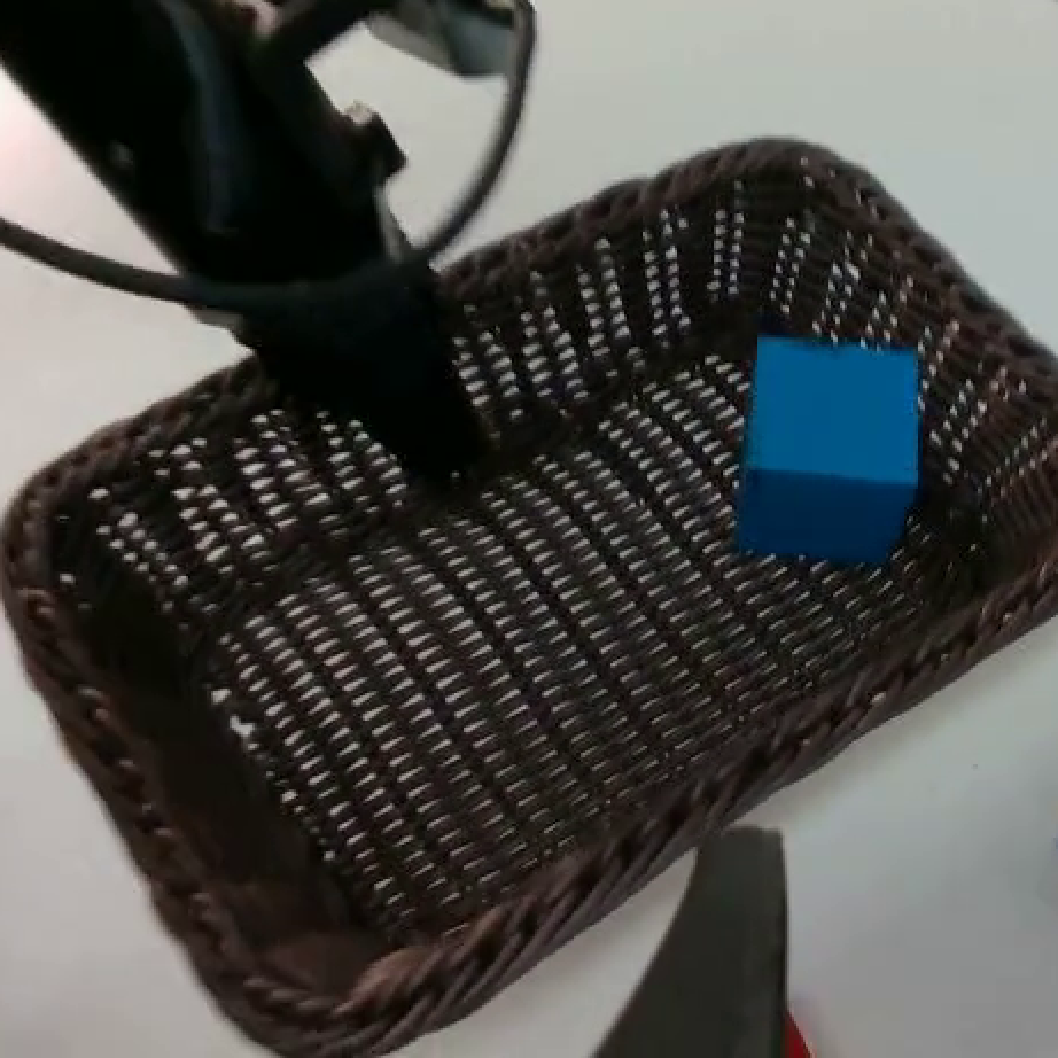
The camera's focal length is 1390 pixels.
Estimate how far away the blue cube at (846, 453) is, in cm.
47.1
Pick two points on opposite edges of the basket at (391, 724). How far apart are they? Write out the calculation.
True span ≈ 32.4 cm
Edges: (120, 832), (960, 272)
Span in pixels = √((960 - 120)² + (832 - 272)²) = 1010 px
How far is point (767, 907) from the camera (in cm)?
10.1
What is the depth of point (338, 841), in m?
0.485
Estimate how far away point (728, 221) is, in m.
0.549
